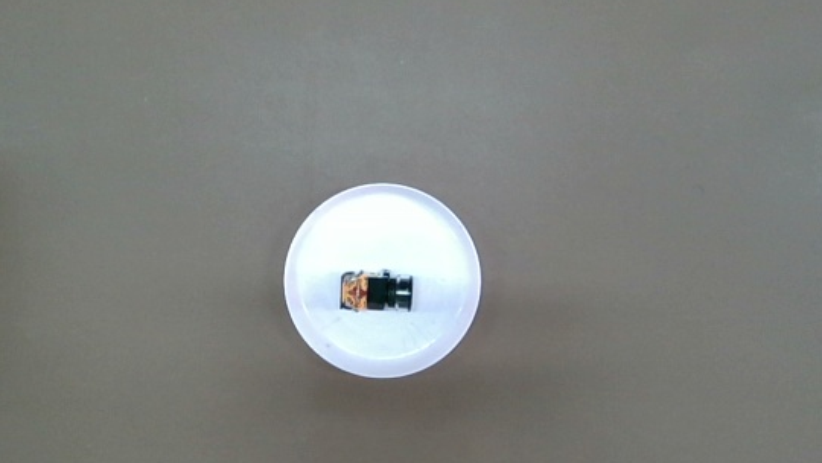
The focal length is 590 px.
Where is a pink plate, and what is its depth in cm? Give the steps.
Position in the image: (426, 335)
Edges: (283, 280), (480, 280)
Size in pixels = 480 - 283 = 197 px
Real size ≈ 18.5 cm
Depth = focal length * real size / size in pixels = 590 * 18.5 / 197 = 55.4 cm
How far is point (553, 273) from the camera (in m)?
0.570
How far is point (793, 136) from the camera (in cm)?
55.3
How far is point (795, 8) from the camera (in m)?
0.538
